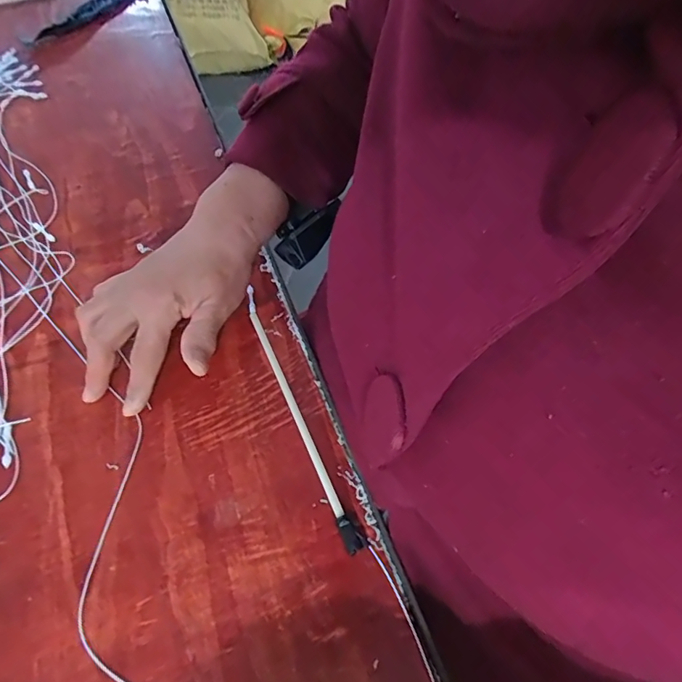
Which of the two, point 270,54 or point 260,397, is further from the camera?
point 270,54

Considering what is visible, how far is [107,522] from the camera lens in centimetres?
30.3

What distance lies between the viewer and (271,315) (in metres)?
0.394

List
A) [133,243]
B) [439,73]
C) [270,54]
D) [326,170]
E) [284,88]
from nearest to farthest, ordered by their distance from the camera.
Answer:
[439,73] → [284,88] → [326,170] → [133,243] → [270,54]

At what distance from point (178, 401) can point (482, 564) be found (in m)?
0.241

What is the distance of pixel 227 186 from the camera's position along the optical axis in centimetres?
35.0

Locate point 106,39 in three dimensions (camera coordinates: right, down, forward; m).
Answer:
(-0.321, -0.412, 0.646)

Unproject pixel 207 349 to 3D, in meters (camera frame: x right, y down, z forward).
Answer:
(-0.092, 0.006, 0.325)

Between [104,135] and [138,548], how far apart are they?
0.431 meters

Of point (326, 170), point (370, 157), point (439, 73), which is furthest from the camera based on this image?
point (326, 170)

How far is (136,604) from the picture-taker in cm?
27.9

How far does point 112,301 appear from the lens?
0.339 m

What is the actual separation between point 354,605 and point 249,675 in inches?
2.69

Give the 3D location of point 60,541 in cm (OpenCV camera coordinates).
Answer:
(-17.5, 12.5, 29.5)

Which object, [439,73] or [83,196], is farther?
[83,196]

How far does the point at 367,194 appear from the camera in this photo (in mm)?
234

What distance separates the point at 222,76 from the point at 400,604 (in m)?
1.810

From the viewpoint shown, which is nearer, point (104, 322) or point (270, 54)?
point (104, 322)

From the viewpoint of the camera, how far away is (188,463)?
0.327 meters

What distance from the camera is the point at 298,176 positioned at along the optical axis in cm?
37.9

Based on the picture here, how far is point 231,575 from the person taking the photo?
29.0cm

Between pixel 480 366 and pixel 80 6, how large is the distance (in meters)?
0.823

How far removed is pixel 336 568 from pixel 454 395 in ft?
0.592
